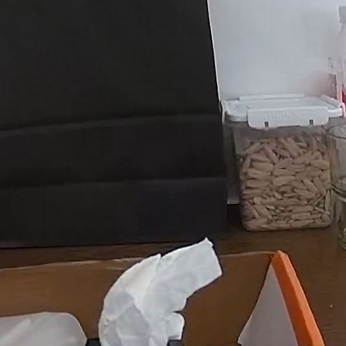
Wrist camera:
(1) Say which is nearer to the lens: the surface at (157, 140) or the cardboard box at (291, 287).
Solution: the cardboard box at (291, 287)
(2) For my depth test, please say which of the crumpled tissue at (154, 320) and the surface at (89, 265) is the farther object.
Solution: the surface at (89, 265)
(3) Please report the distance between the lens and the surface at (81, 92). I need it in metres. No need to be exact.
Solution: roughly 0.47 metres
